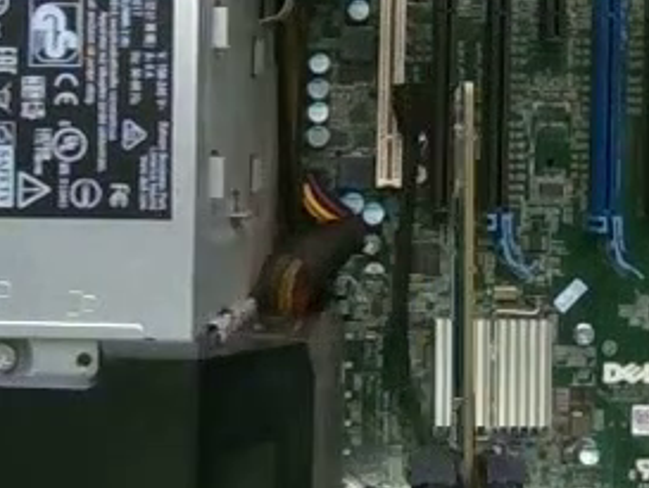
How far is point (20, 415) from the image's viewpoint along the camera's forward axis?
0.224 meters

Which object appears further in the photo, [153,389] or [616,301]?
[616,301]

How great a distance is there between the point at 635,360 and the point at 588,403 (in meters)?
0.025

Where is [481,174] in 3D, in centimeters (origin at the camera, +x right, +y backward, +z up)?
(6.0, -35.3, 2.6)

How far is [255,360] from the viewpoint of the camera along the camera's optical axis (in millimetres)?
237

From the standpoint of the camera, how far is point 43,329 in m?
0.223

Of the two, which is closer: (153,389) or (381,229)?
(153,389)

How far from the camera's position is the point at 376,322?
0.365 m

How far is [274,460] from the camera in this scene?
243 millimetres

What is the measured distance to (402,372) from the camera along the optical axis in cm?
36.3

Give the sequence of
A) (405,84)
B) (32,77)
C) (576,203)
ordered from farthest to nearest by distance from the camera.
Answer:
(576,203)
(405,84)
(32,77)

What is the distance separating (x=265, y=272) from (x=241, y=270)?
1.8 centimetres

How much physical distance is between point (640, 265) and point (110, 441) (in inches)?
8.56

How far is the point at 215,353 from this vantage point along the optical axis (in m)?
0.227

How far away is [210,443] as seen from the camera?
0.226m

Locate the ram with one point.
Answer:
(464, 267)

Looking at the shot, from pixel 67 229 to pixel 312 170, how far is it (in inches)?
5.27

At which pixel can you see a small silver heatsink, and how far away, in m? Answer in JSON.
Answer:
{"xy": [505, 377], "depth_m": 0.353}

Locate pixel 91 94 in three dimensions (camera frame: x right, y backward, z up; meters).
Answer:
(-0.053, -0.218, 0.035)
